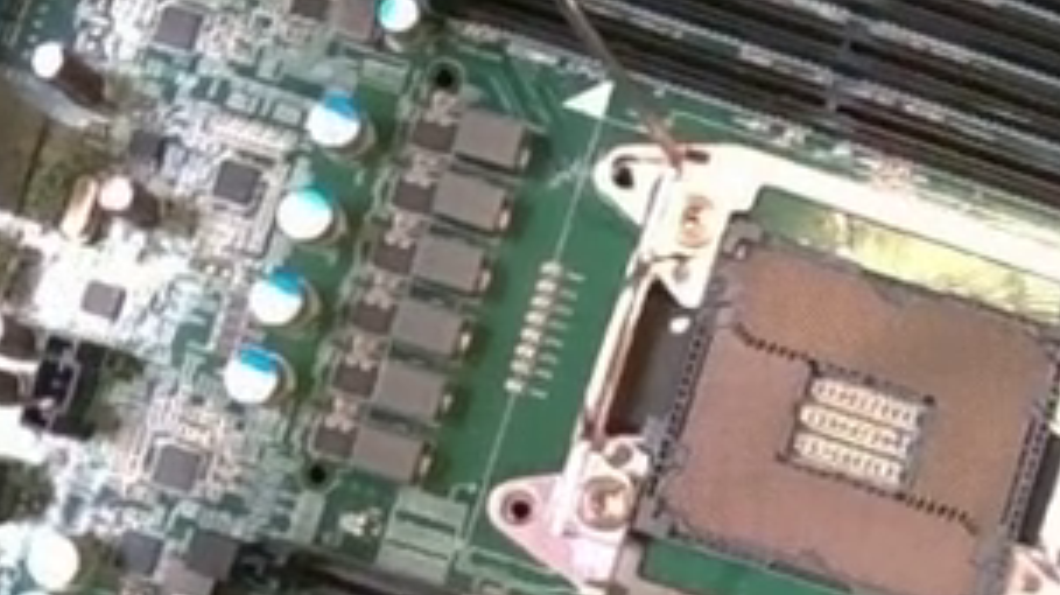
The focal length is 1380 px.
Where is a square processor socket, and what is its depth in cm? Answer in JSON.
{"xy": [858, 439], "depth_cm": 22.2}
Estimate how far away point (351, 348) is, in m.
0.22
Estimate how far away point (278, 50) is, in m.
0.22
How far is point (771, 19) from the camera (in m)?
0.22
